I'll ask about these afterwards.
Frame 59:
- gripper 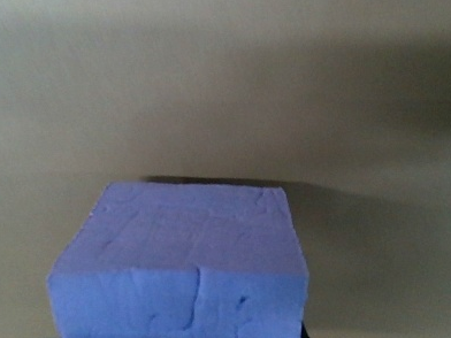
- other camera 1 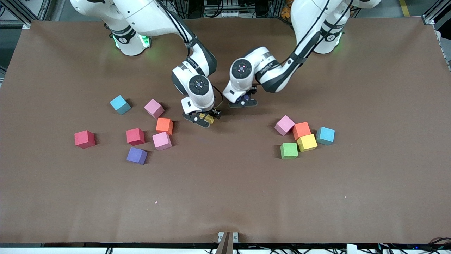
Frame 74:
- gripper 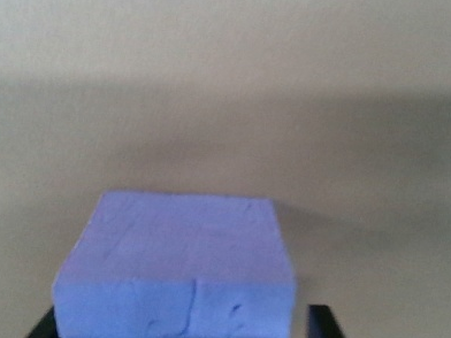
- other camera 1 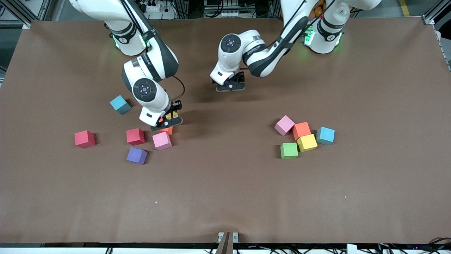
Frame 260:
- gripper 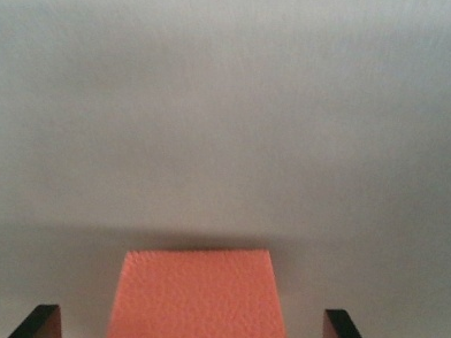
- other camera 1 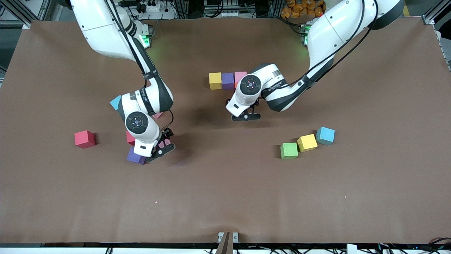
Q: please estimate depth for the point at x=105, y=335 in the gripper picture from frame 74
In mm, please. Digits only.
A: 114
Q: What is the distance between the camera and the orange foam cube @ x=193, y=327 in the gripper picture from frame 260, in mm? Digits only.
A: 148
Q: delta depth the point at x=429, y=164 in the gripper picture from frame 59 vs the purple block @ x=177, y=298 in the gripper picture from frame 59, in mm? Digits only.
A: 57
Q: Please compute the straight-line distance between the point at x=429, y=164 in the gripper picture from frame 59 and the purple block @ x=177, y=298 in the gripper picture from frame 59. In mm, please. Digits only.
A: 107
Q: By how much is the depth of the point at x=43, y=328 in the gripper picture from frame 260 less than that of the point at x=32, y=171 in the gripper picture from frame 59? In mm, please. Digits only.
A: 36
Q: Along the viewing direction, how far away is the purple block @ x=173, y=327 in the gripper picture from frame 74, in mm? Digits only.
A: 114
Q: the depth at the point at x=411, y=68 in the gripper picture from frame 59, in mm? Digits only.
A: 148
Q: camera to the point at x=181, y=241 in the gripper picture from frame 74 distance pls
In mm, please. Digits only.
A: 130
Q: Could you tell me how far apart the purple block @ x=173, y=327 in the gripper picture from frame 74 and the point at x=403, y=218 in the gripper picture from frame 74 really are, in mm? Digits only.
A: 99
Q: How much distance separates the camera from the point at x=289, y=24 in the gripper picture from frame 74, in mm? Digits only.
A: 144
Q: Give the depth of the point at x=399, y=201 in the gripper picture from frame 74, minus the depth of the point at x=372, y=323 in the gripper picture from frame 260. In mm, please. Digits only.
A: -40
